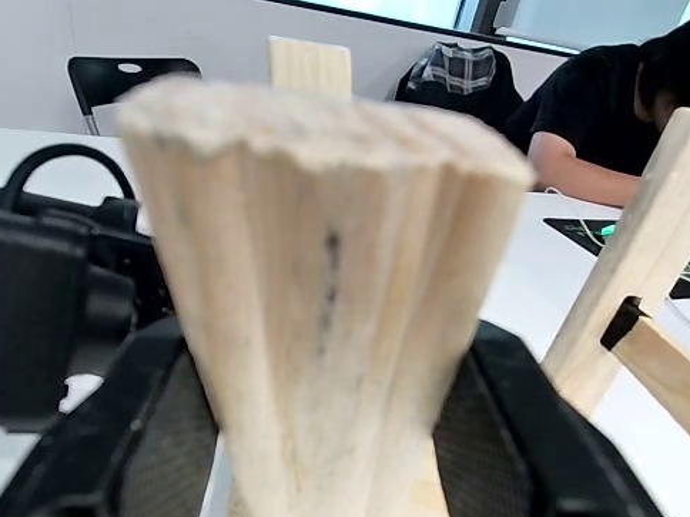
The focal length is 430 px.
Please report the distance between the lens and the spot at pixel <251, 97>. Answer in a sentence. The spot at pixel <251, 97> is at a depth of 65 millimetres.
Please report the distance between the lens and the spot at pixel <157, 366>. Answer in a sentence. The spot at pixel <157, 366> is at a depth of 61 millimetres.
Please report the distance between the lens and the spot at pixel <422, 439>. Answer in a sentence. The spot at pixel <422, 439> is at a depth of 81 millimetres.
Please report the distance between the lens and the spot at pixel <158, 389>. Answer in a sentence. The spot at pixel <158, 389> is at a depth of 58 millimetres.
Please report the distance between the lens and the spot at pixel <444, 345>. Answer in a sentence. The spot at pixel <444, 345> is at a depth of 68 millimetres.
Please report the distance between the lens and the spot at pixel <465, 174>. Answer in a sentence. The spot at pixel <465, 174> is at a depth of 57 millimetres.
